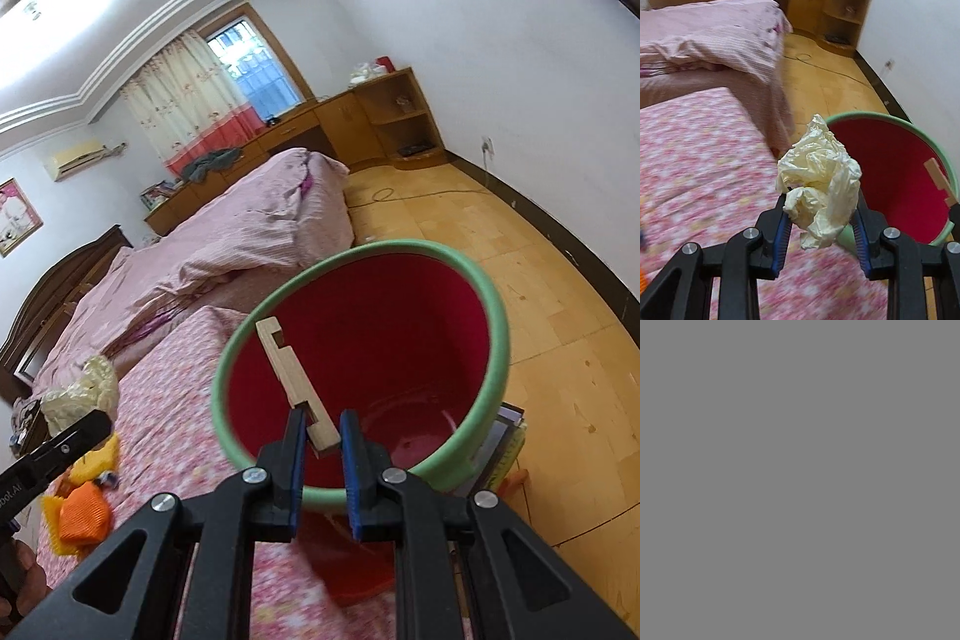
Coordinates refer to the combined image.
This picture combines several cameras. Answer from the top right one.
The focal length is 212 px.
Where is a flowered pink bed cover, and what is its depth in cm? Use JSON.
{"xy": [697, 160], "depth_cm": 23.7}
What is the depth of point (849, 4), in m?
2.144
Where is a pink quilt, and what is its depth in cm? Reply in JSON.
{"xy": [666, 40], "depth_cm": 60.1}
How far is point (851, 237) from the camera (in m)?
0.188
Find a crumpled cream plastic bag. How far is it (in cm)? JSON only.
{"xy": [819, 187], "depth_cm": 10.2}
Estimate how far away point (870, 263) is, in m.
0.063
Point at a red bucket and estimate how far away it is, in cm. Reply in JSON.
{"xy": [890, 187], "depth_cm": 41.4}
